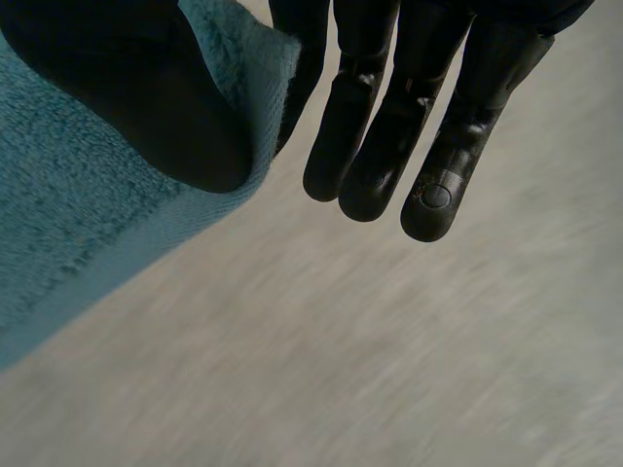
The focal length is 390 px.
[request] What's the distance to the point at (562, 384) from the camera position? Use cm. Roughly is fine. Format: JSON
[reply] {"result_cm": 76}
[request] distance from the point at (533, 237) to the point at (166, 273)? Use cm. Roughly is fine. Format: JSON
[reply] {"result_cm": 66}
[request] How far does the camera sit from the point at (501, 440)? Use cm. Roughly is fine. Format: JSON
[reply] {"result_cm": 73}
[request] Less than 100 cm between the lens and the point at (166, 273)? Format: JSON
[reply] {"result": true}
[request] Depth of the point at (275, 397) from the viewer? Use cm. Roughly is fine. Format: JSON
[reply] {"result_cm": 60}
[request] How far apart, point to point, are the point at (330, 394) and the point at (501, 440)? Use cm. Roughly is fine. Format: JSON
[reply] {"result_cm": 38}
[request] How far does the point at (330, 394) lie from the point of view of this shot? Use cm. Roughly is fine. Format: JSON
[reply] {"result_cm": 63}
